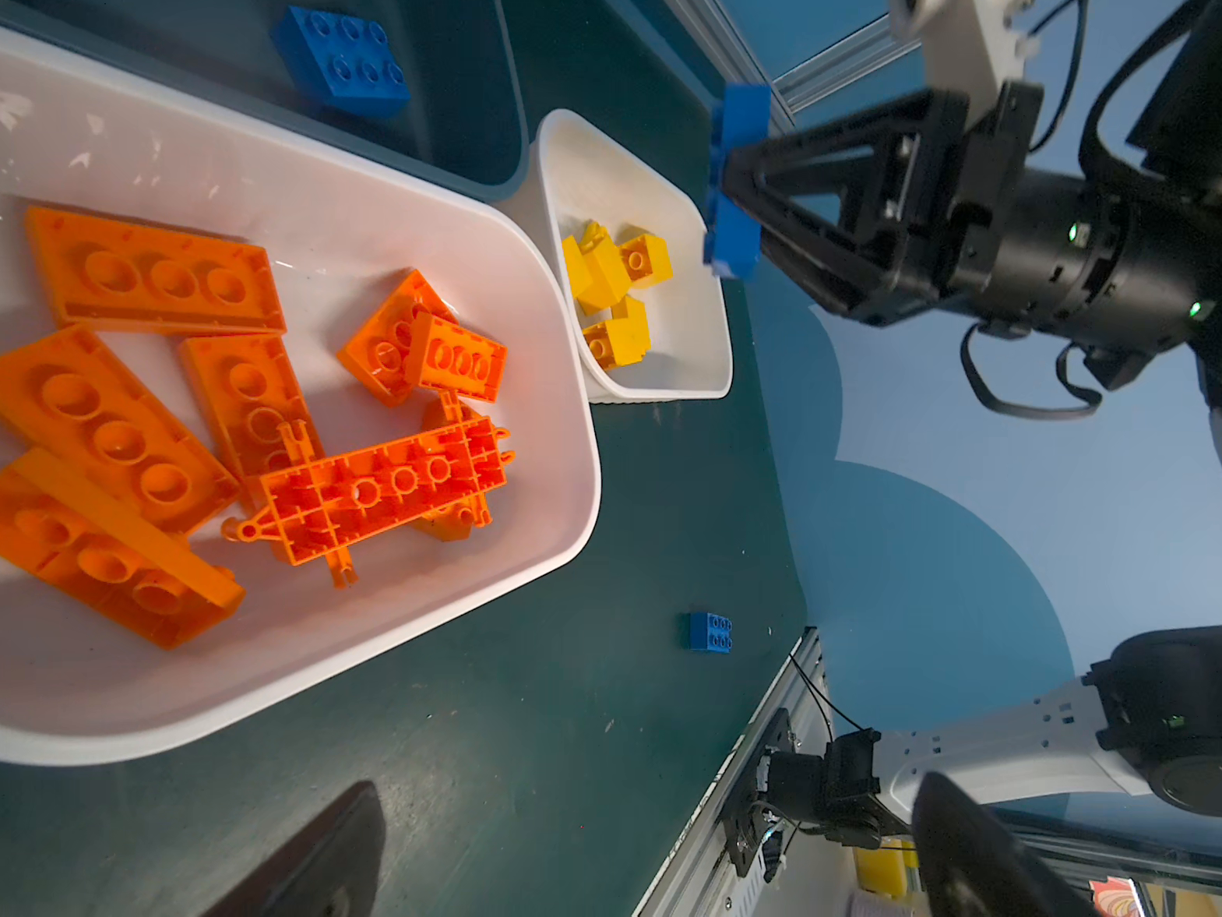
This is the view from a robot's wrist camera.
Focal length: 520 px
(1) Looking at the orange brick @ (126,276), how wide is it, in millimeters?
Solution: Around 36 millimeters across.
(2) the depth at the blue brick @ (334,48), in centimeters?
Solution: 23.2 centimeters, roughly.
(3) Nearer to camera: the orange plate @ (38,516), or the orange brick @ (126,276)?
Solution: Pretty sure it's the orange plate.
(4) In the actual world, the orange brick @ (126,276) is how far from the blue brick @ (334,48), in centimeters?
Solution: About 13.4 centimeters.
